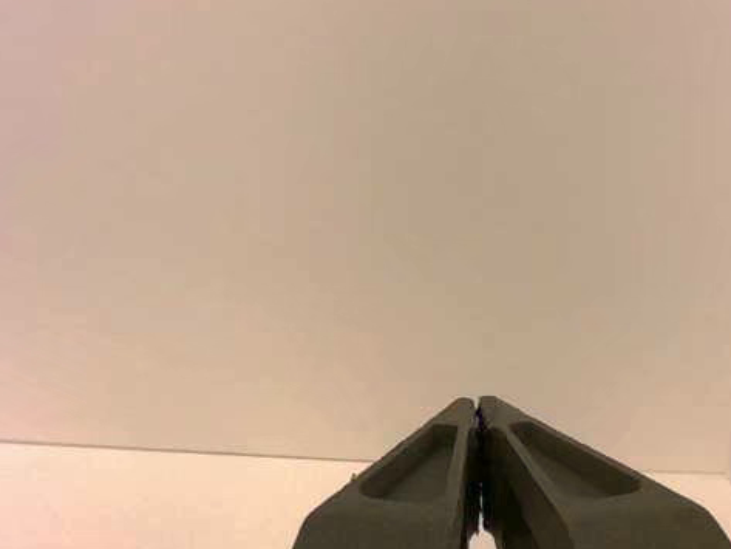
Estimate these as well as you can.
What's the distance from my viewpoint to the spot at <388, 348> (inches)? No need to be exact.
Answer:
25 in
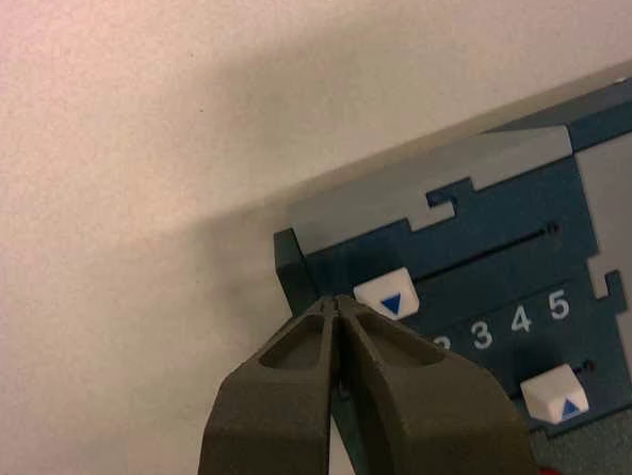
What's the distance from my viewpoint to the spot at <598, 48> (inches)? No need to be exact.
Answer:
9 in
